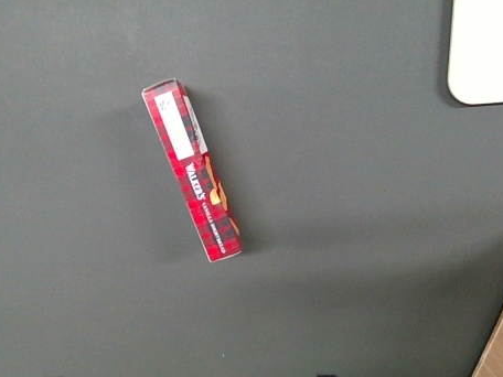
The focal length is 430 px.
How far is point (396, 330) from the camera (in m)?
0.649
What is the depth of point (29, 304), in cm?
66.9
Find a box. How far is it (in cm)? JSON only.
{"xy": [166, 98], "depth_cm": 47.1}
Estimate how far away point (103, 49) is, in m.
0.552
